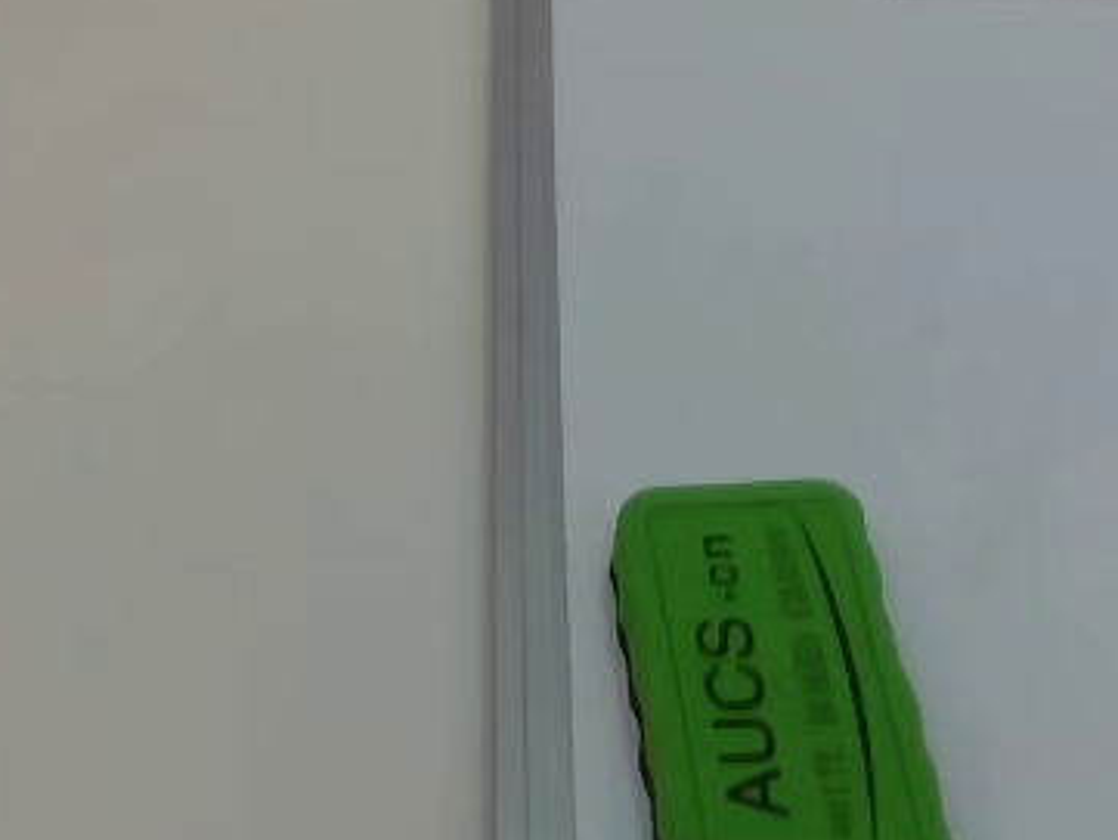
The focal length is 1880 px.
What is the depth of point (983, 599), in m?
0.43
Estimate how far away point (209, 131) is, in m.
0.50
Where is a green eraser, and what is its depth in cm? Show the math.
Position in the image: (781, 714)
Opposite edges: (638, 740), (912, 691)
Apparent size = √((912 − 638)² + (740 − 691)²) = 278 px
Real size ≈ 5.7 cm
Distance = focal length × real size ÷ apparent size = 1880 × 5.7 ÷ 278 = 38.5 cm
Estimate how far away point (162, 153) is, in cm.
49.3
